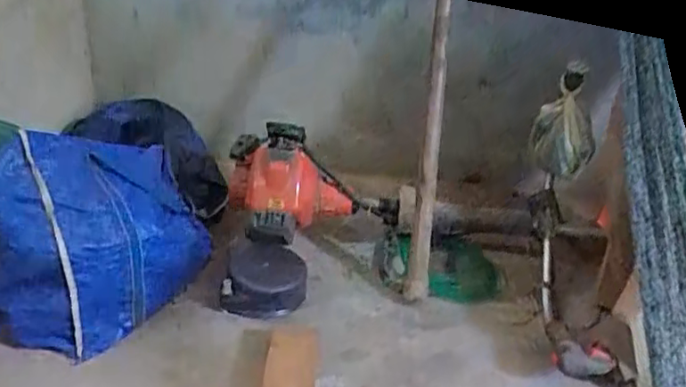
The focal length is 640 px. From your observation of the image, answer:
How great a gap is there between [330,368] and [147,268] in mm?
375

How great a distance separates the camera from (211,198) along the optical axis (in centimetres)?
146.9

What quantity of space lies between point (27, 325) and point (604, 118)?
1.19 metres

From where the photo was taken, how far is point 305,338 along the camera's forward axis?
3.899 ft

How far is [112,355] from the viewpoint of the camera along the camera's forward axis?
1108mm

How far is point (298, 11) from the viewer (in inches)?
55.32

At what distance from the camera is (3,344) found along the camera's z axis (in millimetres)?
1130

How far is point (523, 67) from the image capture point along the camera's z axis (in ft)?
5.12

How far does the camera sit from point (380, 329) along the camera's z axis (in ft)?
4.03

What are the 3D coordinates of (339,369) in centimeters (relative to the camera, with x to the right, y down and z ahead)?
(-0.5, 31.0, 113.2)

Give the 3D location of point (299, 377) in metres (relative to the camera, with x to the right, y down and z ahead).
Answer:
(-0.075, 0.319, 1.112)

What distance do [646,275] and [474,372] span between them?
1.735ft

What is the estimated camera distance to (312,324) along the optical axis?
1.22 meters

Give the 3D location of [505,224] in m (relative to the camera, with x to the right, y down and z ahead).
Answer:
(0.358, 0.068, 1.415)

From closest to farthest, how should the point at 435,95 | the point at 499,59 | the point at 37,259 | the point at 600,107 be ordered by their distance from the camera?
the point at 37,259 < the point at 435,95 < the point at 600,107 < the point at 499,59

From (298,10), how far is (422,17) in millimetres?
310

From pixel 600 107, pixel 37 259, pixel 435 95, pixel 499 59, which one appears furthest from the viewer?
pixel 499 59

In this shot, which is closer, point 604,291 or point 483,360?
point 483,360

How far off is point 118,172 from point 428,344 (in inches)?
25.97

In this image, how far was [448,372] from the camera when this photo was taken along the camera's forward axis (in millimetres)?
1159

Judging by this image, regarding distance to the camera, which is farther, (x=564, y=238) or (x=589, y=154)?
(x=564, y=238)

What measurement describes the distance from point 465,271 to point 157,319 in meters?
0.64
